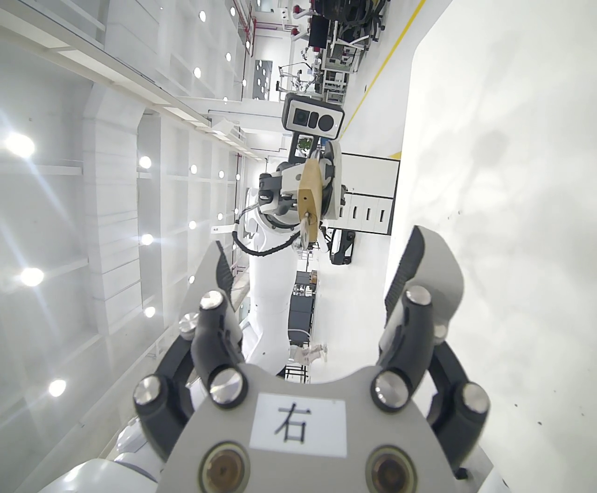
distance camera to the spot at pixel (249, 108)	4.66 meters.
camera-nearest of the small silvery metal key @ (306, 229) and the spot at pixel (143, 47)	The small silvery metal key @ (306, 229).
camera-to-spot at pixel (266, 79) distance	5.69 meters.
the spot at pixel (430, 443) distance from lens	0.05 meters.
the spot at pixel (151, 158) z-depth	3.84 meters.
